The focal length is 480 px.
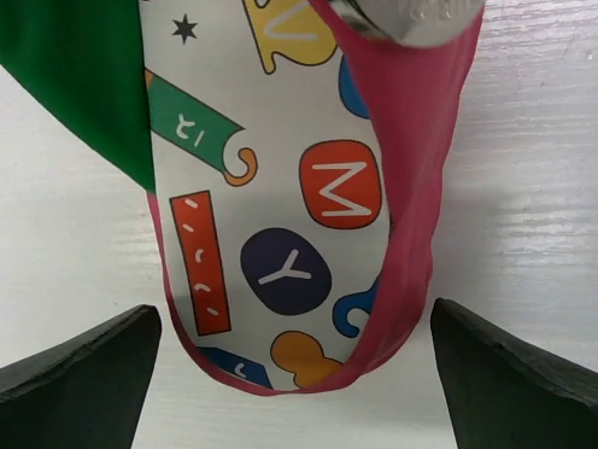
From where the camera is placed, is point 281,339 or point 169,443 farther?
point 169,443

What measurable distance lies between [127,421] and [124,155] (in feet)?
0.226

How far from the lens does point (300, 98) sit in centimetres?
11.4

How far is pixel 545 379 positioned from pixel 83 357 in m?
0.091

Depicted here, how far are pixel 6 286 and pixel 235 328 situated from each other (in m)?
0.125

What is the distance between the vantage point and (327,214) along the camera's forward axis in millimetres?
121

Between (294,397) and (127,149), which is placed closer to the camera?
(127,149)

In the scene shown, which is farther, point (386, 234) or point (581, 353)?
point (581, 353)

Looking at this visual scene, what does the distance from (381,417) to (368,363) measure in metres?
0.062

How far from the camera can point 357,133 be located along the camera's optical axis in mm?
113

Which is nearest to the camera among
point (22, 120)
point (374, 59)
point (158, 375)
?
point (374, 59)

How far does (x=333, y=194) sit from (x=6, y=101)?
13.2 cm

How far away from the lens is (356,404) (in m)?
0.185

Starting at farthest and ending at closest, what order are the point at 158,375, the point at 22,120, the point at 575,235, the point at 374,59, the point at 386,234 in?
the point at 158,375 > the point at 22,120 > the point at 575,235 > the point at 386,234 > the point at 374,59

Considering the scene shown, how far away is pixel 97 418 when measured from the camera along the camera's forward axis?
0.344 ft

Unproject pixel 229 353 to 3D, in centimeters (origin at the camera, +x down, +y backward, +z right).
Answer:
(3.8, -13.9, -2.0)

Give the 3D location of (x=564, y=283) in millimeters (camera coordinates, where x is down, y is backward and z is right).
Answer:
(19, -153, 88)

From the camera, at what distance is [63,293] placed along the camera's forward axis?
0.197 meters

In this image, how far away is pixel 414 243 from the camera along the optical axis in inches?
5.24

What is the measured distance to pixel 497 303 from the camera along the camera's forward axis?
160 millimetres

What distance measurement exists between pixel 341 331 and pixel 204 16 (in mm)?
86

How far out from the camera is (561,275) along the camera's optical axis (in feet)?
0.501

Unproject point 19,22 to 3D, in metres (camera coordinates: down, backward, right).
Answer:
(-0.042, -0.103, -0.058)
